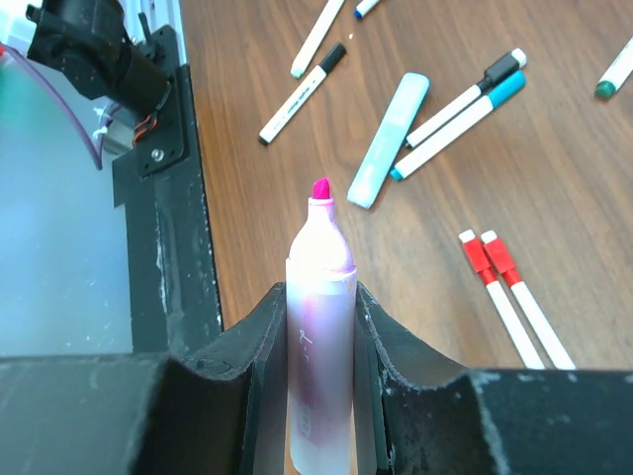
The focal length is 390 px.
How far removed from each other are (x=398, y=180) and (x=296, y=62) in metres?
0.17

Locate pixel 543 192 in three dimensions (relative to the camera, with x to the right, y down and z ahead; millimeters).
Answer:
(156, -36, 275)

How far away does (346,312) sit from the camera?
0.13 metres

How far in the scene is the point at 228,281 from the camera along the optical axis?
374 mm

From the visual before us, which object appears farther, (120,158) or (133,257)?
(120,158)

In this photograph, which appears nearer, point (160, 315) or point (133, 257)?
point (160, 315)

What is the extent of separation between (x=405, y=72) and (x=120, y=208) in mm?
349

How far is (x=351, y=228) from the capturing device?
13.04 inches

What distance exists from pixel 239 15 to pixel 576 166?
0.39 metres

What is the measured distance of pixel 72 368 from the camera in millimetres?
34

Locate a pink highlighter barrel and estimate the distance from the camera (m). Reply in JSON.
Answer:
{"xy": [318, 336], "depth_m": 0.126}

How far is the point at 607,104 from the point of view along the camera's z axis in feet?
0.89

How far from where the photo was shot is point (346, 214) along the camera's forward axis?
0.34 m

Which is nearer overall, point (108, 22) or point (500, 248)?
point (500, 248)

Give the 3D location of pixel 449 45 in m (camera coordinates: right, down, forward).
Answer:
(0.107, -0.170, 0.331)

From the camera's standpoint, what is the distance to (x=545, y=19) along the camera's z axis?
0.988ft

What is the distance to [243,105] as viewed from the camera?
417 millimetres

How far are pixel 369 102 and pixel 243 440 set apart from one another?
334 millimetres
